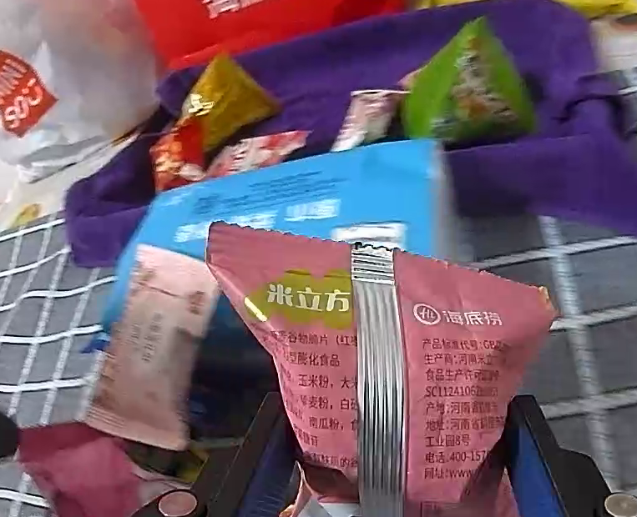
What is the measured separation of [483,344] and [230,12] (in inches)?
16.34

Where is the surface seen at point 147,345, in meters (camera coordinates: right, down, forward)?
(-0.065, 0.032, 0.185)

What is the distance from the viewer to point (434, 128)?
24.1 cm

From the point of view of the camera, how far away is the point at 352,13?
0.40 meters

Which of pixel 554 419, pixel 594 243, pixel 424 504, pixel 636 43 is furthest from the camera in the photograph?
pixel 636 43

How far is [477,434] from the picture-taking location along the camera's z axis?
0.323 ft

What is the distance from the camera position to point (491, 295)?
105 mm

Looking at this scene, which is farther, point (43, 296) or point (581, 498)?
point (43, 296)

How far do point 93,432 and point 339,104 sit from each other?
281 mm

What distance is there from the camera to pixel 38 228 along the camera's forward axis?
1.373ft

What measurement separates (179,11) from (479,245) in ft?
1.17

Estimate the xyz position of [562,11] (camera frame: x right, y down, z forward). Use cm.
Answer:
(17.2, -18.6, 31.7)

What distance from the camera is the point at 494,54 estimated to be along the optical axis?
0.854 ft

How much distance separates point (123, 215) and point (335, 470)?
0.26 meters

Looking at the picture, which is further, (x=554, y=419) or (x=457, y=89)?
(x=457, y=89)

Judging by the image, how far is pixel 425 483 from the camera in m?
0.10

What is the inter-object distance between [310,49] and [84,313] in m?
0.27

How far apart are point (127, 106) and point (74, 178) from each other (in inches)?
3.58

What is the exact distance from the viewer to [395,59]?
0.39 meters

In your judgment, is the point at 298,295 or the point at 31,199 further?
the point at 31,199

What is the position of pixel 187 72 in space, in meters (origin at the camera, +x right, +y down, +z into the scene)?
(-0.128, -0.173, 0.453)

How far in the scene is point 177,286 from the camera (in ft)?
0.65

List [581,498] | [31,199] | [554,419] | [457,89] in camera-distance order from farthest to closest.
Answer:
1. [31,199]
2. [457,89]
3. [554,419]
4. [581,498]
